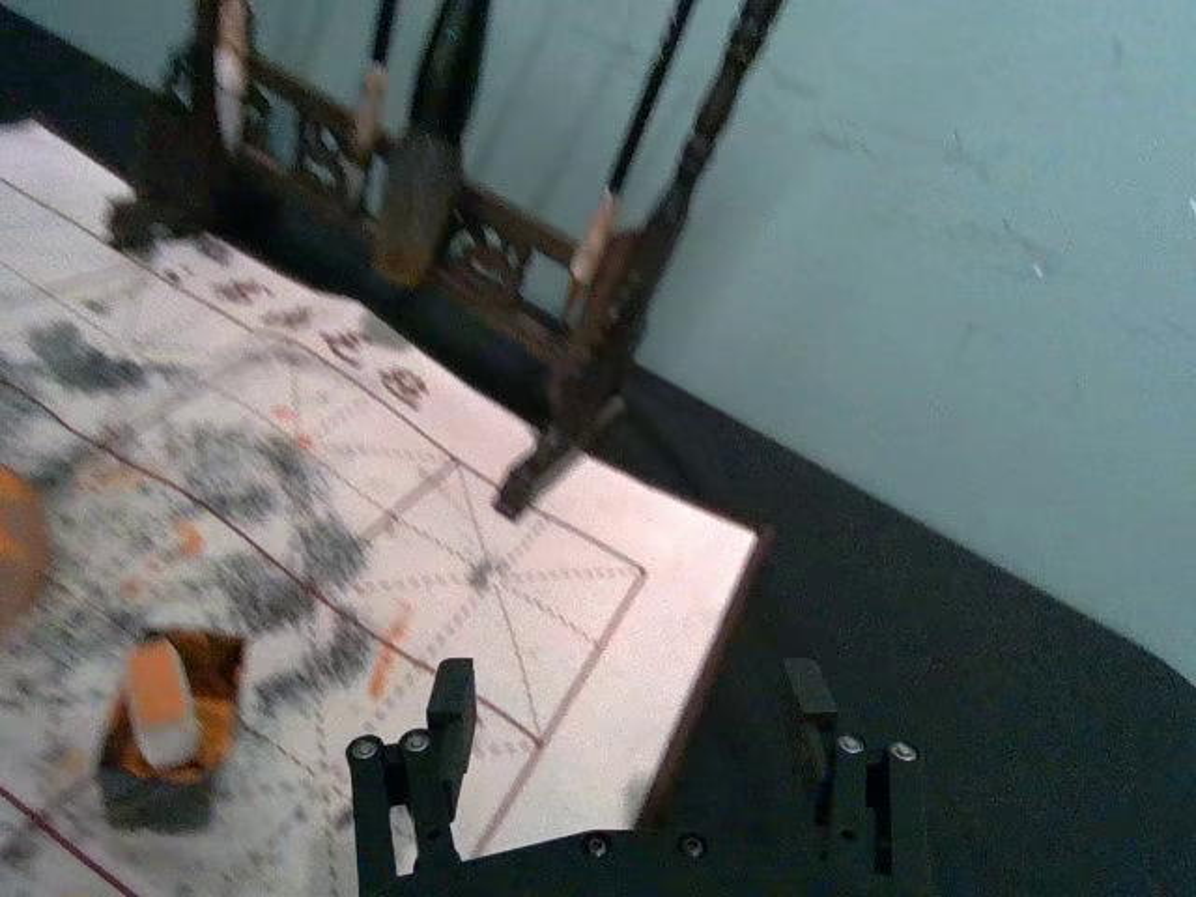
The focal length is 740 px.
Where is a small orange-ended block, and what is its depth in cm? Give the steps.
Position in the image: (163, 720)
Endpoints: (148, 641), (172, 764)
Size in the image = sqrt((172 - 148)^2 + (764 - 641)^2) = 125 px
Actual size ≈ 2.9 cm
Depth = focal length * actual size / size in the image = 740 * 2.9 / 125 = 17.2 cm
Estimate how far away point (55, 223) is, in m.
0.374
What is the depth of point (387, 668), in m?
0.253
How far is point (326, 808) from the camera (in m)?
0.215
